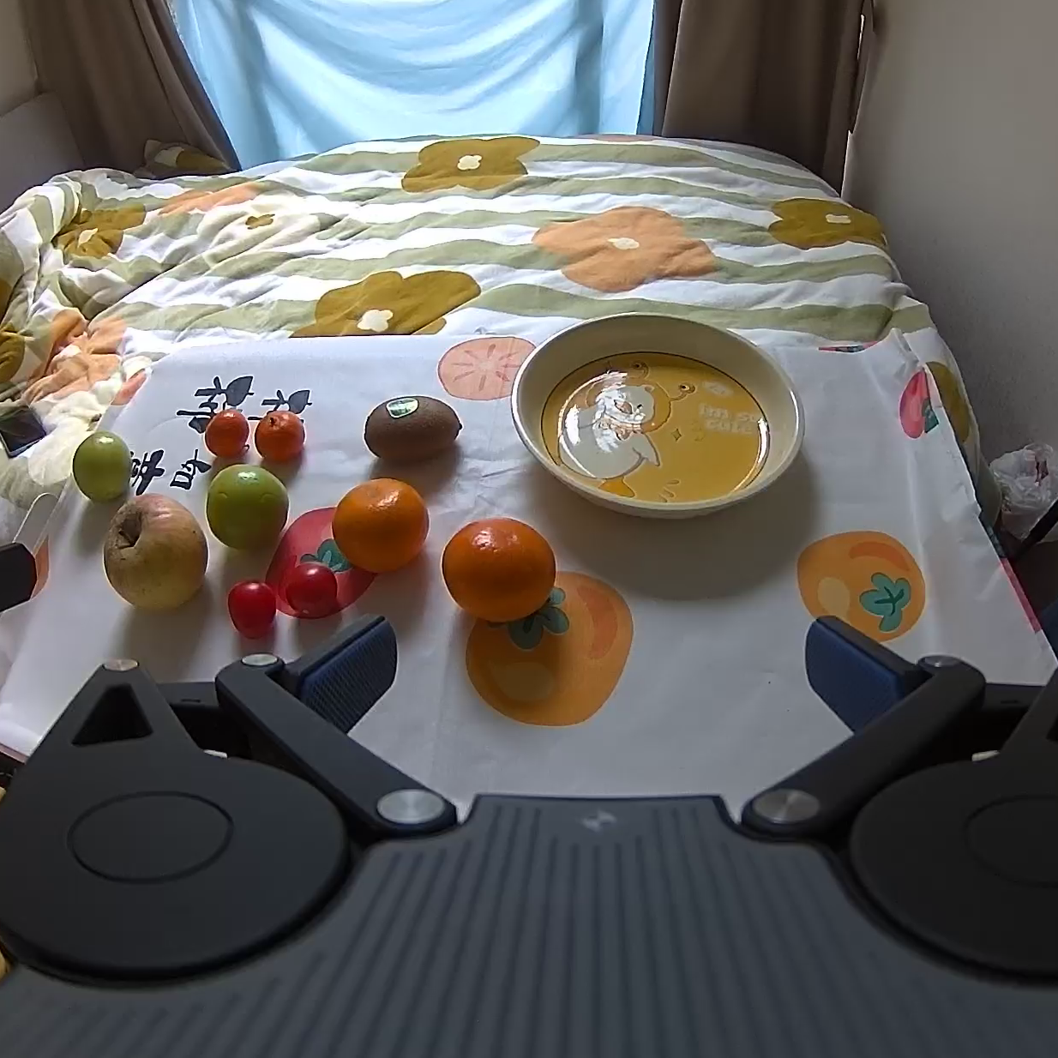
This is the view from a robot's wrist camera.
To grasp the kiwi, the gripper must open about 4.4 cm.
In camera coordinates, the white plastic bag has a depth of 79.7 cm.
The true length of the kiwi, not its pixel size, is 6.7 cm.
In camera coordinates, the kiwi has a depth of 41.3 cm.
